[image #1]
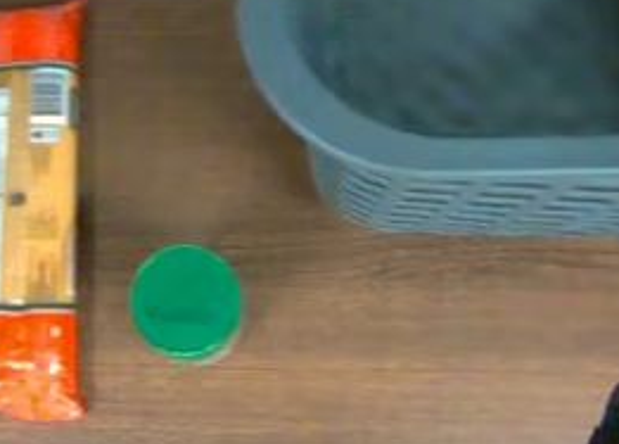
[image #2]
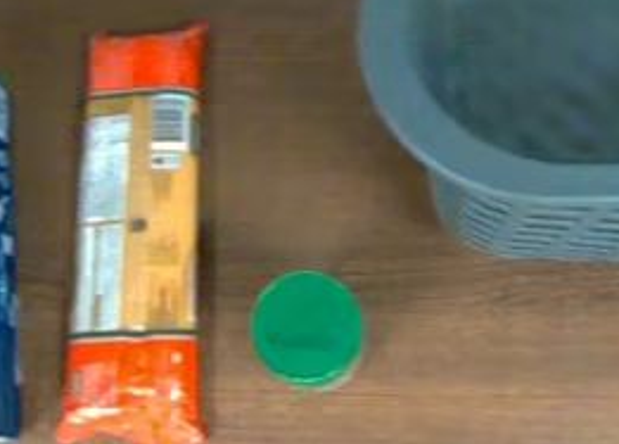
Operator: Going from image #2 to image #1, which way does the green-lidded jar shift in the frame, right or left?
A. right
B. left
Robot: B.
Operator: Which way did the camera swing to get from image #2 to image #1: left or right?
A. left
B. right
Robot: B.
